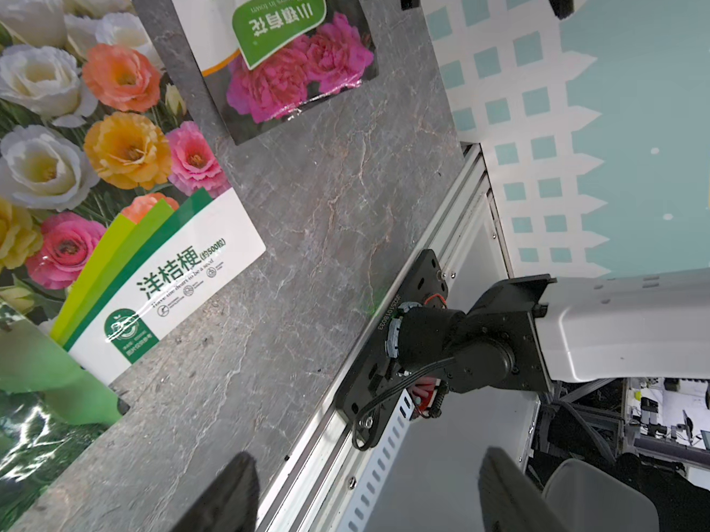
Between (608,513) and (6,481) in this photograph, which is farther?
(608,513)

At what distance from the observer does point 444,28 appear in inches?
18.53

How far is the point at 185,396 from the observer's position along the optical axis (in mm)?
211

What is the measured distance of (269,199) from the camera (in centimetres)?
25.8

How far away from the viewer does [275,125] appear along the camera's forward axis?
0.842 ft

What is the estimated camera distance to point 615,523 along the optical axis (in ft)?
3.759

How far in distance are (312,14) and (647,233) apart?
1.708 ft

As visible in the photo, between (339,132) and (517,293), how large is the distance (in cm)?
19.5

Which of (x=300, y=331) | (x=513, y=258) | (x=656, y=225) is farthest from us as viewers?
(x=513, y=258)

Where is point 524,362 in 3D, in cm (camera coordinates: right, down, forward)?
(13.0, 6.9, 27.1)

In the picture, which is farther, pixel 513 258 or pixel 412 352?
pixel 513 258

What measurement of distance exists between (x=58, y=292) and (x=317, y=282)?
0.531ft

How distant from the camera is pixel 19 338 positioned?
15.9cm

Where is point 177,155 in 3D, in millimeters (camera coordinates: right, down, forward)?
(-101, -59, 210)

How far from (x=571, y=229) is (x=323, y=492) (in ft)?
1.630

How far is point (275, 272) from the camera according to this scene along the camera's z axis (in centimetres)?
26.0

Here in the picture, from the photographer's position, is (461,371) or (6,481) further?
(461,371)

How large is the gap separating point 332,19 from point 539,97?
0.339 meters

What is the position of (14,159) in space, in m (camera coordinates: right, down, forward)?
(-0.145, -0.043, 0.159)

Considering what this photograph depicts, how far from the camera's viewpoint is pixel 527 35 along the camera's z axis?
0.427 meters

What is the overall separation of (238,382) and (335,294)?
10.5cm

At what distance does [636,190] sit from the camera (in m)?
0.469

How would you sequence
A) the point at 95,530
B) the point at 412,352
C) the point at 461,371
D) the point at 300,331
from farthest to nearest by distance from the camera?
the point at 412,352 → the point at 461,371 → the point at 300,331 → the point at 95,530
